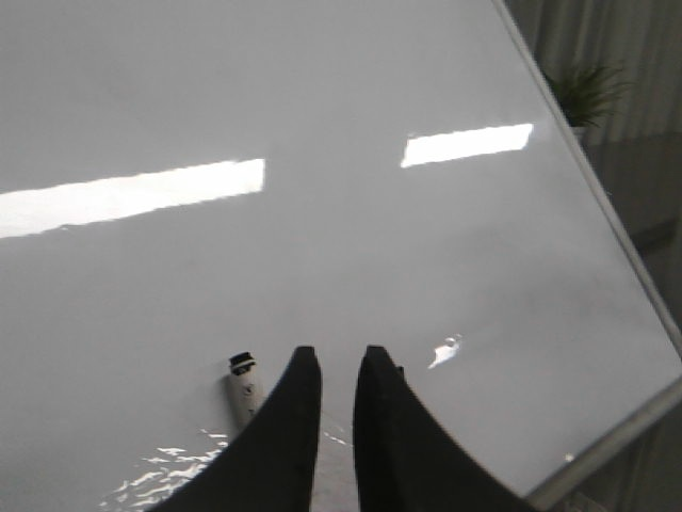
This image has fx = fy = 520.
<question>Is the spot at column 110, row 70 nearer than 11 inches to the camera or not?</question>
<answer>No</answer>
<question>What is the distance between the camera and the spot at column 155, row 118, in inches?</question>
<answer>14.4 inches</answer>
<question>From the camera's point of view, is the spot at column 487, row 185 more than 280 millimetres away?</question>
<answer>Yes</answer>
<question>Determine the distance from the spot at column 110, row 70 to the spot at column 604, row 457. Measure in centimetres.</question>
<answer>49.8 centimetres</answer>
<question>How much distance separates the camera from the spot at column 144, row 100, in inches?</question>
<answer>14.4 inches</answer>
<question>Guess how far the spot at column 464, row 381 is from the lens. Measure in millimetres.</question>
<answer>414 millimetres</answer>
